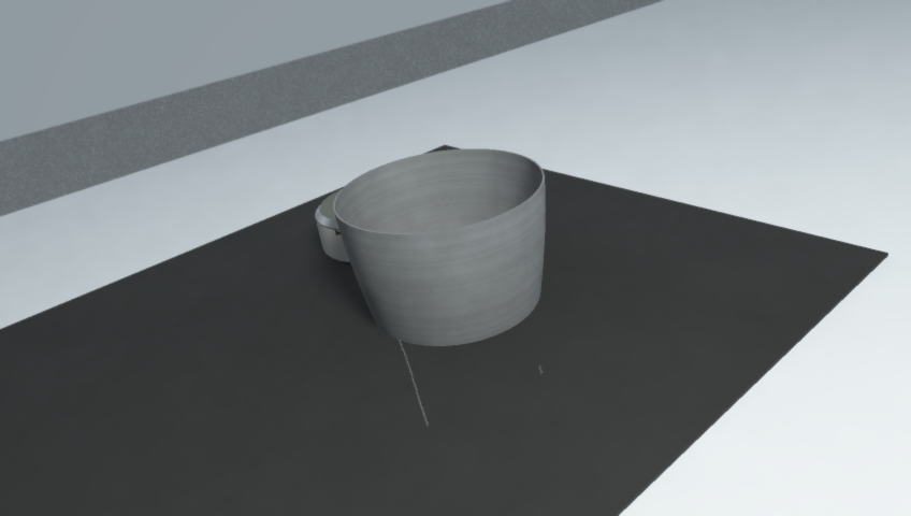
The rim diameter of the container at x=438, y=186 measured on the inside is 0.123 m.
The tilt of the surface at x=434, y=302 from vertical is 7°.
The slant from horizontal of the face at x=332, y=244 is 89°.
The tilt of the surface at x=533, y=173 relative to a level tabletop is 88°.
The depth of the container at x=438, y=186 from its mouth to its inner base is 0.069 m.
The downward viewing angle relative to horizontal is 28°.
